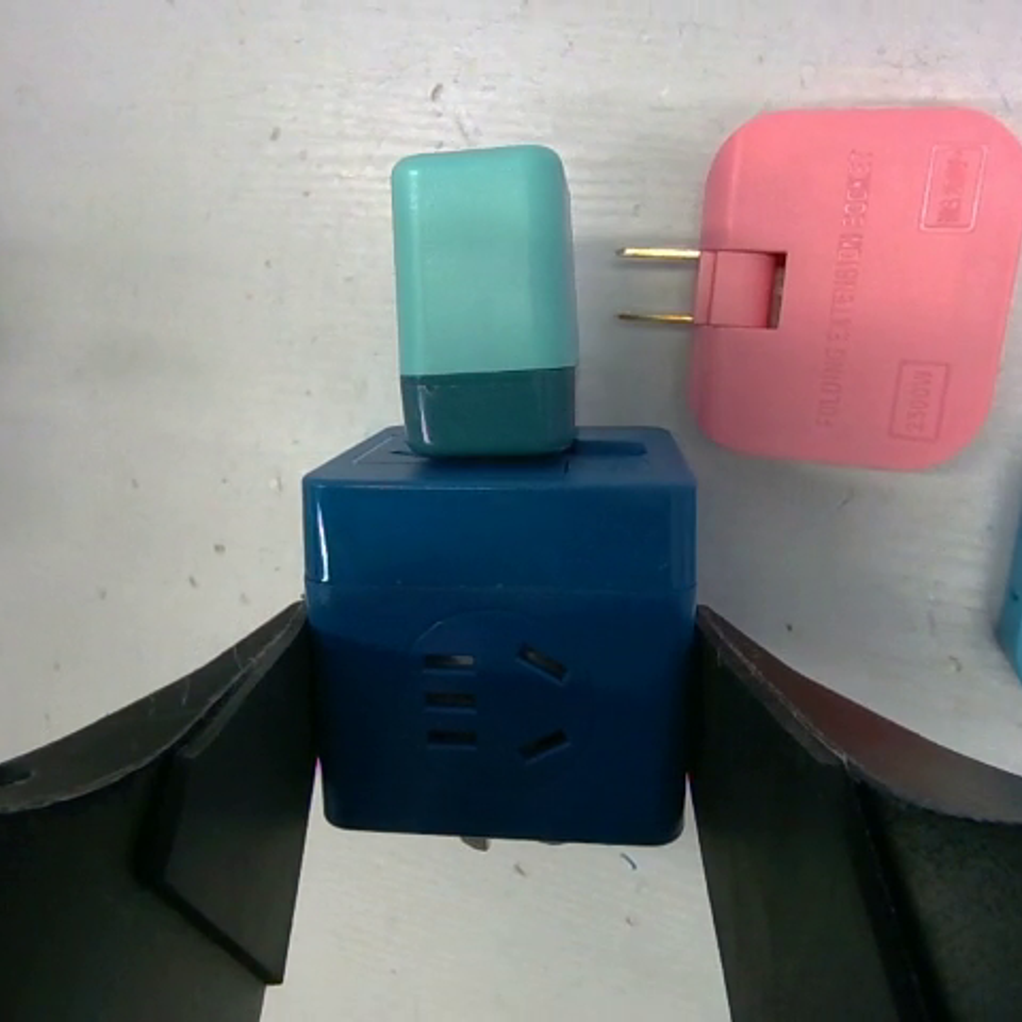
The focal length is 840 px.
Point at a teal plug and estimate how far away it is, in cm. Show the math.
Position in the image: (482, 213)
Edge pixels: (477, 150), (494, 454)
Size in pixels = √((494 − 477)² + (454 − 150)²) = 304 px
Real size ≈ 4.3 cm
Distance from the camera = focal length × real size ÷ size in pixels = 840 × 4.3 ÷ 304 = 11.9 cm
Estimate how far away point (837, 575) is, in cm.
18.3
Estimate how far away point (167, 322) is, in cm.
22.8
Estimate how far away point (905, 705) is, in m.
0.185
